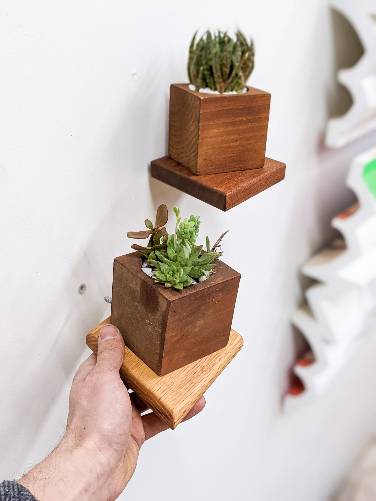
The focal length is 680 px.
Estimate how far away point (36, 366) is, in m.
0.618
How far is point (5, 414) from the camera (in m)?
0.610
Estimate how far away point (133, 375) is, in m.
0.583
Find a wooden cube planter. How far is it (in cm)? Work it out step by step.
Location: (172, 315)
Opposite edges: (111, 307), (231, 322)
Size in pixels = √((231 - 111)² + (322 - 307)²) = 121 px
Physical size ≈ 10.2 cm
Depth = focal length · physical size / size in pixels = 680 · 10.2 / 121 = 57.3 cm
